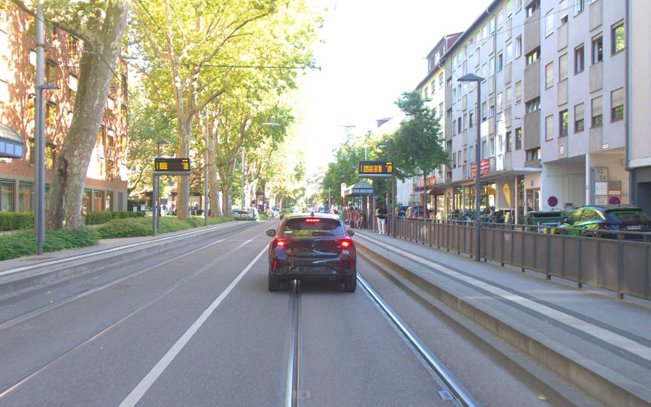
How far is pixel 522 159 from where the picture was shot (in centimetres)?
4204

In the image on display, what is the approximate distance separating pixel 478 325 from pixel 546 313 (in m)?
0.80

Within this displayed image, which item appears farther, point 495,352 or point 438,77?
point 438,77

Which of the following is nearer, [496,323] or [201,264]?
[496,323]

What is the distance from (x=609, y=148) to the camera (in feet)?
99.2

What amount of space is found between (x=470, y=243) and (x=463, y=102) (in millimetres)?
40306

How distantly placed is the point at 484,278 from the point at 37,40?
1399cm

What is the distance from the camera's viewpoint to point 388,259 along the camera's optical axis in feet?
56.6

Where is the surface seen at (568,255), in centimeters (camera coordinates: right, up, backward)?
(427, -87, -1193)

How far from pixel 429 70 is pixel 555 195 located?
127 ft

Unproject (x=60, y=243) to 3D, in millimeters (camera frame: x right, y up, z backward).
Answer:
(-8031, -1149, -20142)

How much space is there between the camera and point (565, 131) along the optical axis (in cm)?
3614

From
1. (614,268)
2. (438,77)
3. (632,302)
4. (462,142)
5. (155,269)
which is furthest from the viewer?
(438,77)

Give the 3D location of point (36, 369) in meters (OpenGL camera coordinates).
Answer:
(-2.83, -1.55, -6.49)

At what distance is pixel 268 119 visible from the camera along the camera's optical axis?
66440mm

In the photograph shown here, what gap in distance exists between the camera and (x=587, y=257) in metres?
11.2

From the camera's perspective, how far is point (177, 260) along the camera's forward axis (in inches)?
794

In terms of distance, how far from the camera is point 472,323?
8368 millimetres

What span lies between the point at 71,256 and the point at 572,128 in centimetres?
2616

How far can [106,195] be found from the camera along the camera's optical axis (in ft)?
216

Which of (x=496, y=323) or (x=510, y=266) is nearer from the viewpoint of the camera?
(x=496, y=323)

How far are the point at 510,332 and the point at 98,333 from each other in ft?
16.6

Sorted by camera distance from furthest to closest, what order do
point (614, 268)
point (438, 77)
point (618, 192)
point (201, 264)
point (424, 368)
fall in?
point (438, 77) → point (618, 192) → point (201, 264) → point (614, 268) → point (424, 368)
